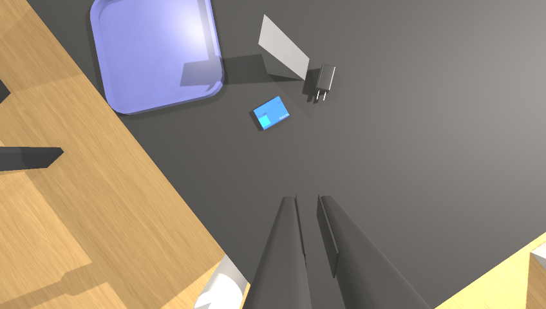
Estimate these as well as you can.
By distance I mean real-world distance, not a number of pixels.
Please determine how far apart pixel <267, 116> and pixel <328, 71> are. Approx. 5.6 inches.
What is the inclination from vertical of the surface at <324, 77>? Approx. 90 degrees.
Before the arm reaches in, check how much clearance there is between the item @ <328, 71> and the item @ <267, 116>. Approx. 2.4 inches.
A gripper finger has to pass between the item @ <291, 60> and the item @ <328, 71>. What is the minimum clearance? Approx. 1.0 inches.
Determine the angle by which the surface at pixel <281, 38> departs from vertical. Approx. 33 degrees.
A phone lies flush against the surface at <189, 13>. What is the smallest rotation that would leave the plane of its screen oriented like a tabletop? Approx. 0 degrees.
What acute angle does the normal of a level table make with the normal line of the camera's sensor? Approx. 5 degrees.
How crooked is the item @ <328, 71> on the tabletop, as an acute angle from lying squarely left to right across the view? Approx. 76 degrees.
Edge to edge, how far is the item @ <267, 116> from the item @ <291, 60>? Approx. 1.6 inches.
